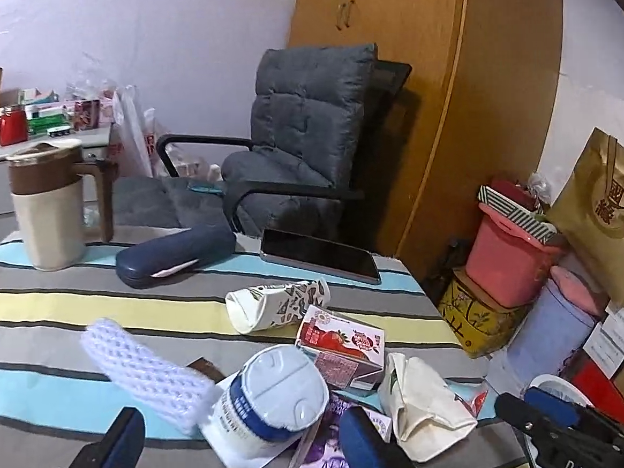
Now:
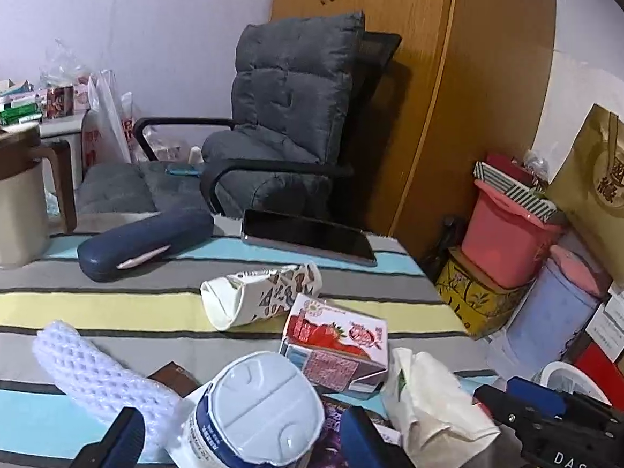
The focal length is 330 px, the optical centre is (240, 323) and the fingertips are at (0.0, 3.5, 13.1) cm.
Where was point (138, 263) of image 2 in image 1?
[170, 273]
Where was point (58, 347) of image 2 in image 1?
[106, 339]
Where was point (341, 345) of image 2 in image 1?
[345, 348]
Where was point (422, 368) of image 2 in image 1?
[414, 370]
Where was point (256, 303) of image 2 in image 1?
[275, 312]
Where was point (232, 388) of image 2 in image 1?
[259, 370]
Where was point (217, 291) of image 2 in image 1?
[240, 300]
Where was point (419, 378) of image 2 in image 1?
[410, 378]
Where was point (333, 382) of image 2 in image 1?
[337, 379]
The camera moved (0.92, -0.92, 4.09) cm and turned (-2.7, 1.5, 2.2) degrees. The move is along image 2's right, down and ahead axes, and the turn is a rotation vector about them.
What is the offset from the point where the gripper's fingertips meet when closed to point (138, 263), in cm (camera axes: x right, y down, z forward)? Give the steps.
Match in image 1: (170, 273)
Lens distortion: too large to triangulate
Depth by eye ≈ 27.8 cm
Right of the camera ≈ -9.0 cm
Down from the camera ≈ -5.4 cm
Offset = (right, down, depth) - fingertips = (-9.0, -5.4, 27.8) - (0.0, 3.5, 13.1) = (-9.0, -8.9, 14.7) cm
Between the fingers? no
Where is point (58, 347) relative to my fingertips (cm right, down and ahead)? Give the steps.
Match in image 1: (106, 339)
Lens distortion: too large to triangulate
Depth by eye ≈ 17.7 cm
Right of the camera ≈ -11.0 cm
Down from the camera ≈ 1.4 cm
Offset = (right, down, depth) - fingertips = (-11.0, 1.4, 17.7) - (0.0, 3.5, 13.1) = (-11.0, -2.1, 4.6) cm
Between the fingers? no
